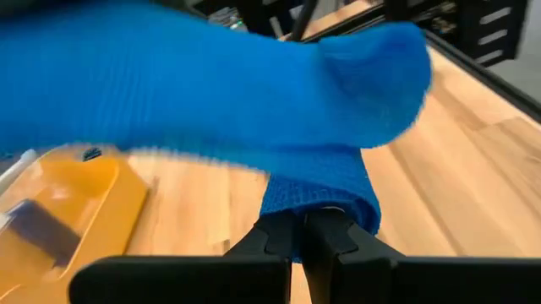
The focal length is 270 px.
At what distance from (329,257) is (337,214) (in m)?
0.02

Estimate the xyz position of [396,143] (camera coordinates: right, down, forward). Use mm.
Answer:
(154, -14, 339)

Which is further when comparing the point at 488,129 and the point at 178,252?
the point at 178,252

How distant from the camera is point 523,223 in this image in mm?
231

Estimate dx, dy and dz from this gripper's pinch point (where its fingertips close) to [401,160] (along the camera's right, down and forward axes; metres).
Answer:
(0.141, -0.011, 0.210)

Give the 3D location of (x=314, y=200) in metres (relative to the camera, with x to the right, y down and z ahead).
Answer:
(0.013, 0.015, 0.086)

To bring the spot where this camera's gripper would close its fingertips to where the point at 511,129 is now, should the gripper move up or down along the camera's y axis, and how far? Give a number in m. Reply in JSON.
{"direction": "up", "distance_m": 0.046}

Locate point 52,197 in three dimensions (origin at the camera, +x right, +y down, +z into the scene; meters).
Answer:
(-0.358, 0.070, 0.441)

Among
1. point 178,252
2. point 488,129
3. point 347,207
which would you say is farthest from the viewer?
point 178,252

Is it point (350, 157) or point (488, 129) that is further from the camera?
point (488, 129)

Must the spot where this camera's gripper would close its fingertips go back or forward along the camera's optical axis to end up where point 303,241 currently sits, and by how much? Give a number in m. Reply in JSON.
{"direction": "back", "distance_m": 0.020}

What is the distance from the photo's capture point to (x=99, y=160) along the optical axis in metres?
0.46

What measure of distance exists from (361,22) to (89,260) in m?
0.60

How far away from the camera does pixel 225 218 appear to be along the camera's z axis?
371mm

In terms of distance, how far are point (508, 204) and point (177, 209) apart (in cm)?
40.2

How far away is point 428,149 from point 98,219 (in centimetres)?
42.5

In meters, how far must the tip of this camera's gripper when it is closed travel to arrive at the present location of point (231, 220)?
0.27

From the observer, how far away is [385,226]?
27.7 centimetres

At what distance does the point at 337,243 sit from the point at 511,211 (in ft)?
0.88

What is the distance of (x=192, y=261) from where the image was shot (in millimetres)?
34

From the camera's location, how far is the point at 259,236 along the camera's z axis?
0.215ft

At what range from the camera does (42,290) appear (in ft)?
0.94

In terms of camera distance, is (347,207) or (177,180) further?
(177,180)

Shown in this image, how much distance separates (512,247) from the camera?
223 mm

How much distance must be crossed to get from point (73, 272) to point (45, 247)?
0.510ft

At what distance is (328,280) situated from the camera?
0.221ft

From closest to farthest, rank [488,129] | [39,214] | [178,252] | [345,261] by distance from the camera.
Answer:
[345,261] < [488,129] < [178,252] < [39,214]
